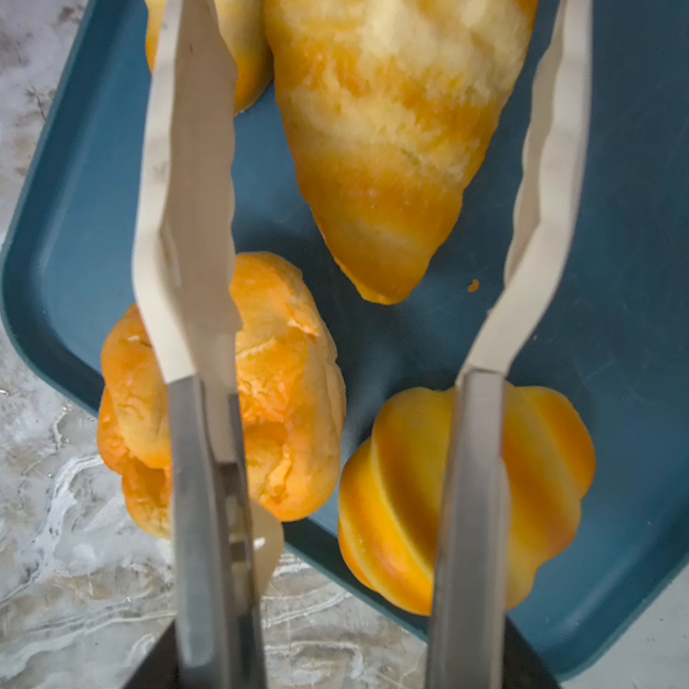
How far away from the fingertips is the croissant located at (x=395, y=110), in m?
=> 0.104
